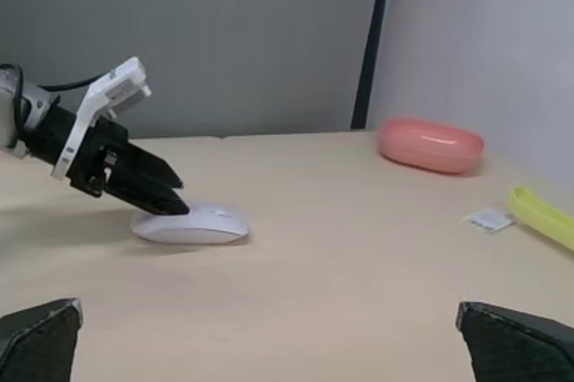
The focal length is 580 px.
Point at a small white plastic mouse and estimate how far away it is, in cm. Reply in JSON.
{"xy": [211, 222], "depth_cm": 55.2}
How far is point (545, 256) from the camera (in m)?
0.590
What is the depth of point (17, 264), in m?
0.483
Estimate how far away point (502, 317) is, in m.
0.090
